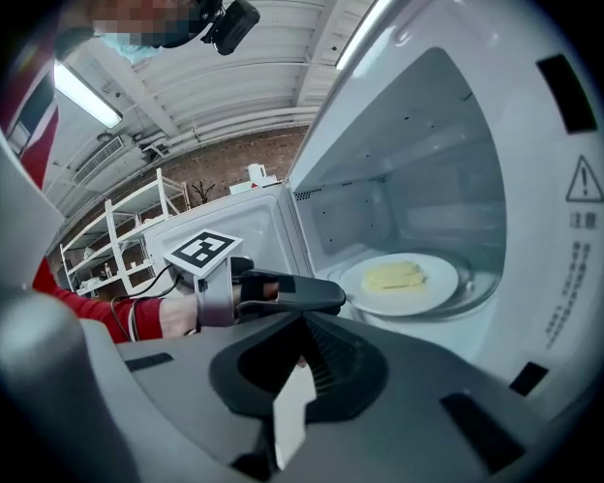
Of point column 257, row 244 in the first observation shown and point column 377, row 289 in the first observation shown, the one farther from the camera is point column 257, row 244 in the first observation shown.
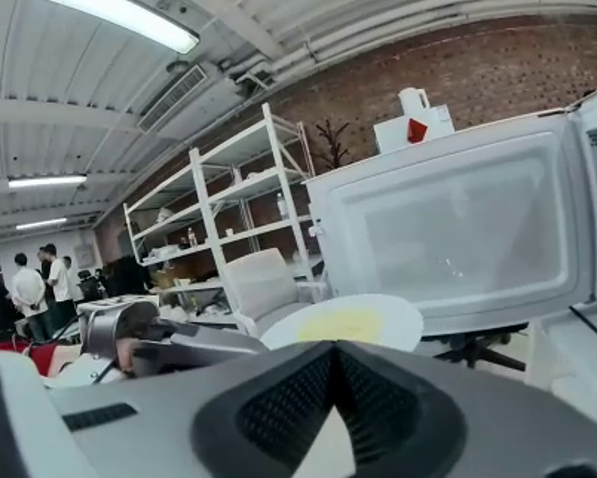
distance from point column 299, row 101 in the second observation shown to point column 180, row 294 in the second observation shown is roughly 2694 millimetres
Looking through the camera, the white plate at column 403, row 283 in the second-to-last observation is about 165 millimetres away.
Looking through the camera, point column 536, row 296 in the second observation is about 166 millimetres away.
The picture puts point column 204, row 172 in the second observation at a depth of 2333 millimetres.
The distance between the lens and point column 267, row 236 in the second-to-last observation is 286 millimetres.
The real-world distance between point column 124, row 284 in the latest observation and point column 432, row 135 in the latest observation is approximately 3595 millimetres.
